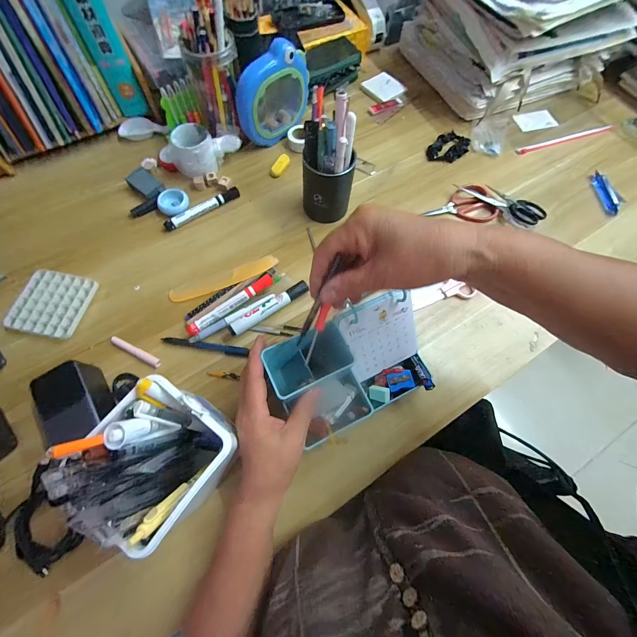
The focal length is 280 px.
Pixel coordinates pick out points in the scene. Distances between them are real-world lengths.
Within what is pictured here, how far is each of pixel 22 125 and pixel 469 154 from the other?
31.61 inches

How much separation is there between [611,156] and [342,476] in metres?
0.80

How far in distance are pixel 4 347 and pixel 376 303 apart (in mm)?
515

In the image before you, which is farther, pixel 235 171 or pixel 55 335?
pixel 235 171

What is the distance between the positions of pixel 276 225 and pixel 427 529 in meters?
0.45

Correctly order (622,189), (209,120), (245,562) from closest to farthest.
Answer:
(245,562), (209,120), (622,189)

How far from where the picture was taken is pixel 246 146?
0.55 meters

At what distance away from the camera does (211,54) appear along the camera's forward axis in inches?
16.59

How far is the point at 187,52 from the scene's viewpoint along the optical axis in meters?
0.42

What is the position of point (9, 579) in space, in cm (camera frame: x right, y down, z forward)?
(-33.3, 28.1, 30.2)

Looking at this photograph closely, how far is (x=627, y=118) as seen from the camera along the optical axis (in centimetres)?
61.2

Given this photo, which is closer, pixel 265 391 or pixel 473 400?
pixel 265 391

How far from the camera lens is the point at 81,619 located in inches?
11.85

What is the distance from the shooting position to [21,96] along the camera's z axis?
44.4cm

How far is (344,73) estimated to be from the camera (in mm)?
630

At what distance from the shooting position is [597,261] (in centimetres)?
19.0

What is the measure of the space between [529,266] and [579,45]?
2.336ft

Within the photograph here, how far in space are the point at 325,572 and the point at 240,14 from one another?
72.5 centimetres

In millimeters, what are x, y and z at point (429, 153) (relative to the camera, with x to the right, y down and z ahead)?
(219, -326, 555)

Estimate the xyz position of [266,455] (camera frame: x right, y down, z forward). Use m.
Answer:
(-0.050, 0.132, 0.271)

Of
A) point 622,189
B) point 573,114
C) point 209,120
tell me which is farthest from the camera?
point 573,114

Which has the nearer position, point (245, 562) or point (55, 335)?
point (245, 562)

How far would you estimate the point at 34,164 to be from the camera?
515mm
